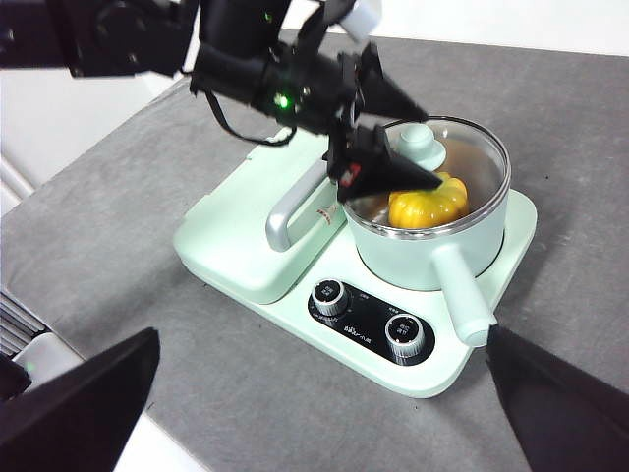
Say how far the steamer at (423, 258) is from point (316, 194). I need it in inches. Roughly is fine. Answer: about 6 inches
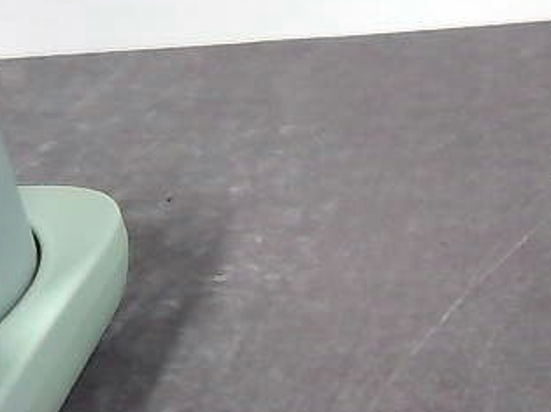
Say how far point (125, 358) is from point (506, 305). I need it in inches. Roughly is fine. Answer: about 7 inches
